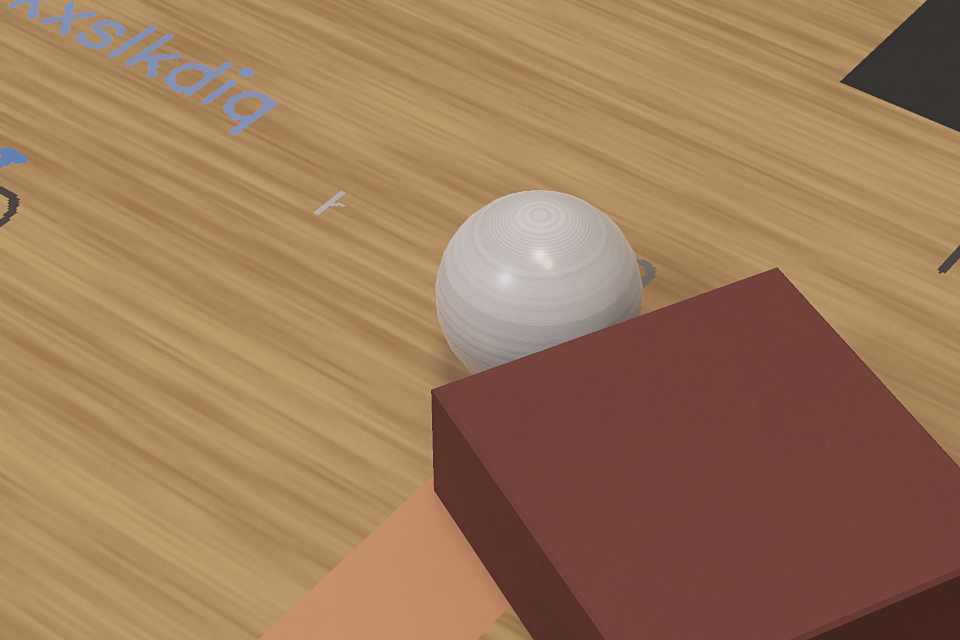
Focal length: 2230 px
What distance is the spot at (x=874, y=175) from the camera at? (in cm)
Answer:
48.6 centimeters
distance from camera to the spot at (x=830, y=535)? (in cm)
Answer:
37.2 centimeters
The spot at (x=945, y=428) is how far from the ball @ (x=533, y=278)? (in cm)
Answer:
8.7 centimeters
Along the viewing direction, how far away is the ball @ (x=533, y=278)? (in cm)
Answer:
40.8 centimeters
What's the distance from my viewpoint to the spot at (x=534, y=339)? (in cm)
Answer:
41.0 centimeters
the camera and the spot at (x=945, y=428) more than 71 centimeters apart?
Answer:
nope
